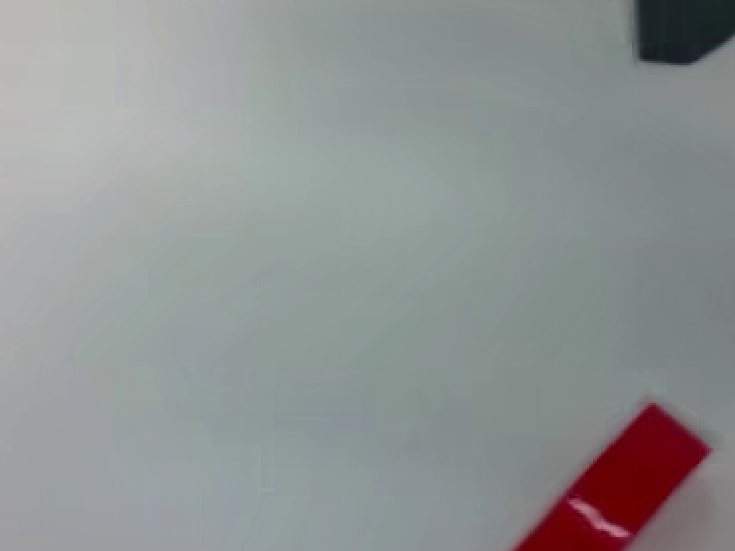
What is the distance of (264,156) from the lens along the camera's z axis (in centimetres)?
29.0

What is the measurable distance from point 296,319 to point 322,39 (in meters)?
0.080

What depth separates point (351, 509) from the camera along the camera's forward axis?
24.5 centimetres

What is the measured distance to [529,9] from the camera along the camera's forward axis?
12.45 inches

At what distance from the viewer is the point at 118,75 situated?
0.985 ft

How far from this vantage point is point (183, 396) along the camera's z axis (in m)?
0.257

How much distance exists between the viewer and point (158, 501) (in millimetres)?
245

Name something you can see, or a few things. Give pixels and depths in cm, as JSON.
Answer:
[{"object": "dark red block", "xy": [606, 509], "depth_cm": 23.6}]

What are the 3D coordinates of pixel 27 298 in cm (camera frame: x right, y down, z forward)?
(-7.4, 0.5, 26.8)

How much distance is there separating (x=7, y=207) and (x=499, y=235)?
0.365 feet

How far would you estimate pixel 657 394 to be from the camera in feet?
0.857

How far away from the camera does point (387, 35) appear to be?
0.310 meters

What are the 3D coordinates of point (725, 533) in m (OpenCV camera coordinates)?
(0.072, 0.052, 0.246)

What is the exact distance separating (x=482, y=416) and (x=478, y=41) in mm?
103

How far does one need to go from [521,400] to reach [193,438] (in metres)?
0.069

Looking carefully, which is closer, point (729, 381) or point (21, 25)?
point (729, 381)

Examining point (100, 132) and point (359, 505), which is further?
point (100, 132)
